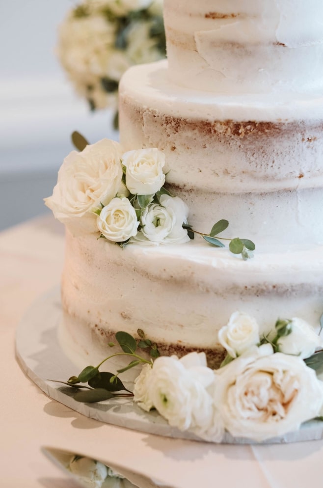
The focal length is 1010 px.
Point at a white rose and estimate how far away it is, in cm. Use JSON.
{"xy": [87, 185], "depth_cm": 92.1}
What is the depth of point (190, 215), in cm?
93.6
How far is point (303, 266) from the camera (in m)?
0.882
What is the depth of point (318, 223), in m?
0.928
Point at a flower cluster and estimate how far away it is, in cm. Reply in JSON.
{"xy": [118, 196], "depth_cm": 92.0}
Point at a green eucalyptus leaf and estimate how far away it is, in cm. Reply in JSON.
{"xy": [107, 382], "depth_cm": 92.3}
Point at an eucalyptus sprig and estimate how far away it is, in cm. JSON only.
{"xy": [107, 379], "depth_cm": 92.4}
